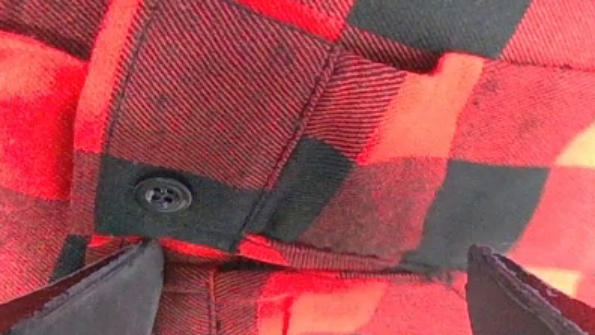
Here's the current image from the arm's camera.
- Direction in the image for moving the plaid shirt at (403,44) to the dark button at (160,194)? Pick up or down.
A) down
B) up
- A
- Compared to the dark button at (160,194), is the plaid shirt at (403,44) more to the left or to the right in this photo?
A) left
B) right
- B
